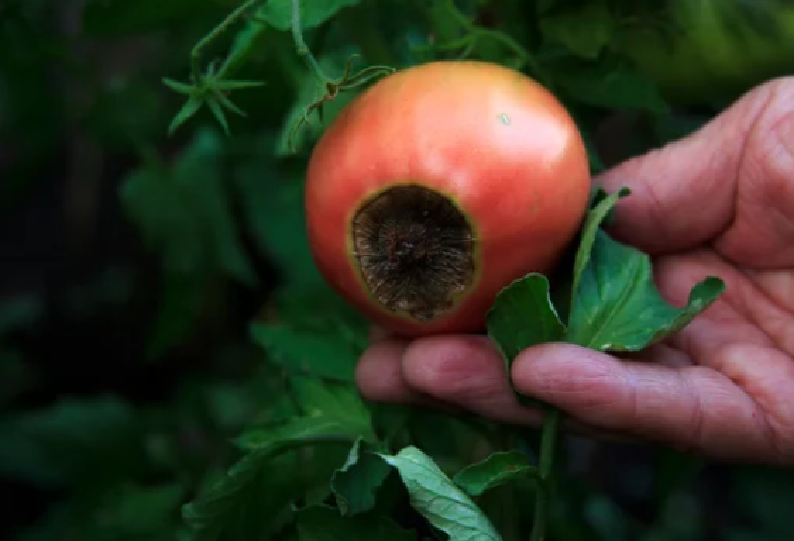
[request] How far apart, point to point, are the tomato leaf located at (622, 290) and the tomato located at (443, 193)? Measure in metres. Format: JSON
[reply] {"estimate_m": 0.07}
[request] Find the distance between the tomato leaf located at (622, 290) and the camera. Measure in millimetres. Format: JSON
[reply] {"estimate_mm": 405}
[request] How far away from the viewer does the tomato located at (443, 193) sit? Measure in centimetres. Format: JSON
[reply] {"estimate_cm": 38}
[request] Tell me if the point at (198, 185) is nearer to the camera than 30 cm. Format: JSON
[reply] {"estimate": false}
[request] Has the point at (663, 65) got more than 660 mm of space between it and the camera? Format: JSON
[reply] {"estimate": false}
